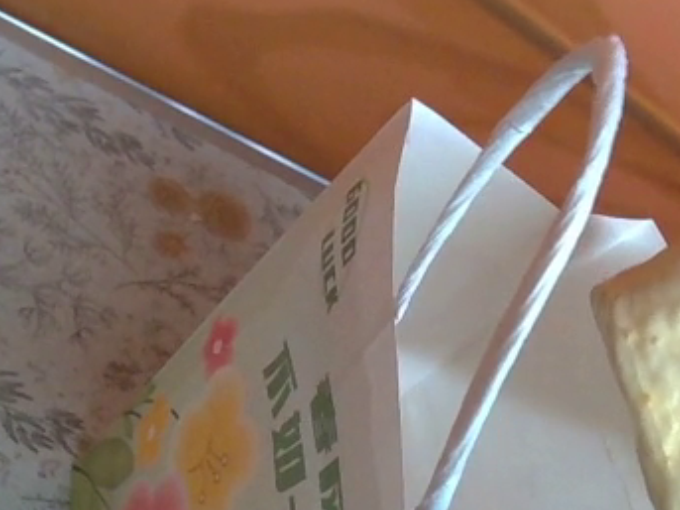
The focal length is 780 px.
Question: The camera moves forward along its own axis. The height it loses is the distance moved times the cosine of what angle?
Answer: 52 deg

